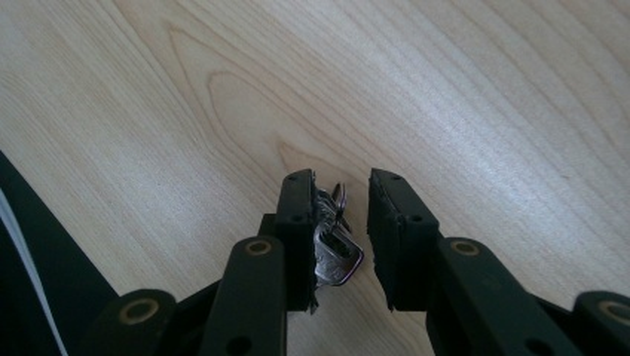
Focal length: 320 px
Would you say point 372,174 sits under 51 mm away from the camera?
Nope
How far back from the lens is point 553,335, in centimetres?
4.8 cm
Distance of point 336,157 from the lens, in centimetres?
12.9 cm
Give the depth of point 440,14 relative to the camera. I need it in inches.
4.8 in
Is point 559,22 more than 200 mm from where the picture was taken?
Nope
